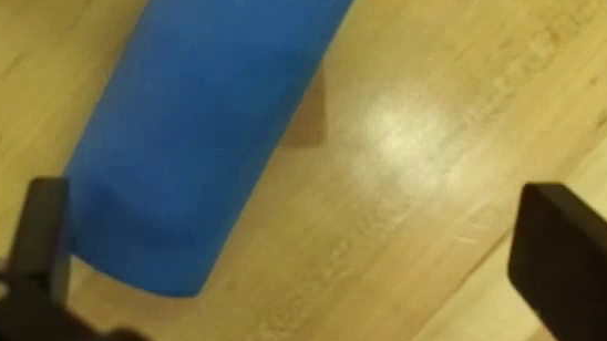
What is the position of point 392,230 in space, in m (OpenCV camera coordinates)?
(0.022, 0.015, 0.217)

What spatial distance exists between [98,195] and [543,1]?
123 millimetres

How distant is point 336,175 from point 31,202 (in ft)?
0.30

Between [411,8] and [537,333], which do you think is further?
[537,333]

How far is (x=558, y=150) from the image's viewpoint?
226 millimetres

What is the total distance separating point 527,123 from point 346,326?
0.228ft

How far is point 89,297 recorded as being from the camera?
0.20 meters

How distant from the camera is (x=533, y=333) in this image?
0.779 feet

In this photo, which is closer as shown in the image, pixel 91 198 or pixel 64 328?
pixel 64 328

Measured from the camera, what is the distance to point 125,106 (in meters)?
0.16

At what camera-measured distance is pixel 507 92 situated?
21.7 cm

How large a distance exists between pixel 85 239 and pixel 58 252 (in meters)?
0.03

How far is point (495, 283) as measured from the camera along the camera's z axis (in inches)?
9.06

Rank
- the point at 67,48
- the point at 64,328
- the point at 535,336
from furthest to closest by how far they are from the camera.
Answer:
the point at 535,336, the point at 67,48, the point at 64,328

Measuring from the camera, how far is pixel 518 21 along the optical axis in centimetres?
21.3

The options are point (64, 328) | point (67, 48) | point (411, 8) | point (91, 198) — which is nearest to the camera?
point (64, 328)

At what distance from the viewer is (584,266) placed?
0.486 feet

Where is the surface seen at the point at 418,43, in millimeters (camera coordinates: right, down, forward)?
(27, -31, 206)

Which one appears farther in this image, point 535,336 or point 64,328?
point 535,336

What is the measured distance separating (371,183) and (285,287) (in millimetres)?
34

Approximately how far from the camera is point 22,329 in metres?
0.10

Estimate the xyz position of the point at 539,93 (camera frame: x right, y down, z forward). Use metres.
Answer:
(0.058, -0.020, 0.220)

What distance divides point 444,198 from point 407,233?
13 mm
